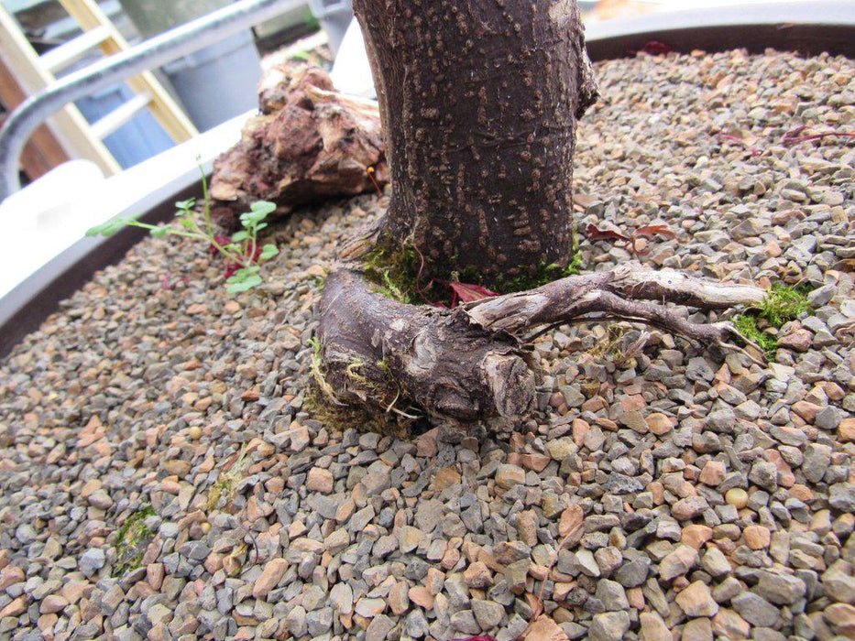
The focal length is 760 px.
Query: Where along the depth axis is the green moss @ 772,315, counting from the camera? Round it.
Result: roughly 29 cm
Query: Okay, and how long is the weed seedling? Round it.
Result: roughly 10 cm
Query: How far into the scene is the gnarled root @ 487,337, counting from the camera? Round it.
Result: roughly 26 cm
